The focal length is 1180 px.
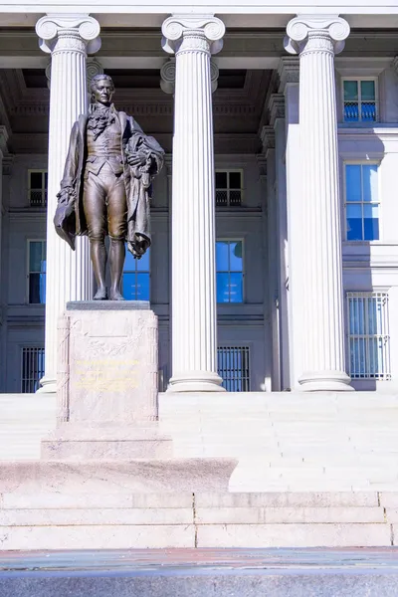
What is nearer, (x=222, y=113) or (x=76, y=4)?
(x=76, y=4)

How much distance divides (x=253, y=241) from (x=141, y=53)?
12.6 meters

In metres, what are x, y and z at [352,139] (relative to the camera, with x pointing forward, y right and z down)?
(39.44, 5.13, -5.30)

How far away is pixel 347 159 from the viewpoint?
39469 mm

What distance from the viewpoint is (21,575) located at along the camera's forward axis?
834 centimetres

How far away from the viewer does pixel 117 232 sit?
17625 millimetres

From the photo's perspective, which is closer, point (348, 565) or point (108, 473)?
point (348, 565)

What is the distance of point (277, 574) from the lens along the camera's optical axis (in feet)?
26.5

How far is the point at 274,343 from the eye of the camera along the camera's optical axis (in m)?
45.1

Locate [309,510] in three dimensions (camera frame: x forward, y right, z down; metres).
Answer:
(12.96, 1.22, 2.33)

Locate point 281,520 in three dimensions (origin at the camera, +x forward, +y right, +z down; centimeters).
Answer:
(1291, 90, 243)

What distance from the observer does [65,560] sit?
10625 millimetres

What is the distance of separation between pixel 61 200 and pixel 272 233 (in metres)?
27.9

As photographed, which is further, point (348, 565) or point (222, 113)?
point (222, 113)

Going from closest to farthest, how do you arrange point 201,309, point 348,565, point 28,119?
point 348,565 → point 201,309 → point 28,119

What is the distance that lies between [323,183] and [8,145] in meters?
18.3

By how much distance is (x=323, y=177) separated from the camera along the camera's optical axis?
34781 mm

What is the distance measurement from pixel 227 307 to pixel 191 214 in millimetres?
14044

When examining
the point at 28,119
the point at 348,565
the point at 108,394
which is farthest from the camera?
the point at 28,119

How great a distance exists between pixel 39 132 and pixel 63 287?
17.3 metres

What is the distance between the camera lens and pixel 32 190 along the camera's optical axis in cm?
4928

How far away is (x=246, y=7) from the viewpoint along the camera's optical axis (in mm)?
35531

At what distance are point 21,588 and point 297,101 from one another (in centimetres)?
3168
